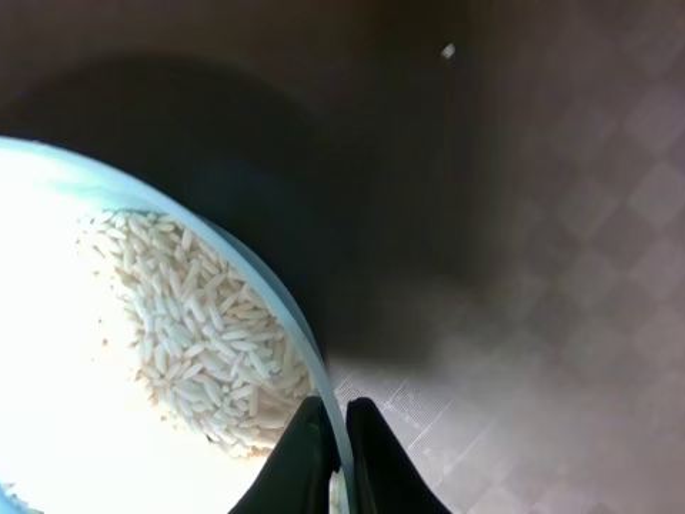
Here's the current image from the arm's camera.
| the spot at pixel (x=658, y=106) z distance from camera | 4.1 inches |
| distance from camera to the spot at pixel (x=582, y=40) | 4.0 inches |
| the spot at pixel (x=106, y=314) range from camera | 4.1 inches |
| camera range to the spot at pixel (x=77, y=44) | 4.0 inches |
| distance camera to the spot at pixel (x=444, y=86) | 4.1 inches |
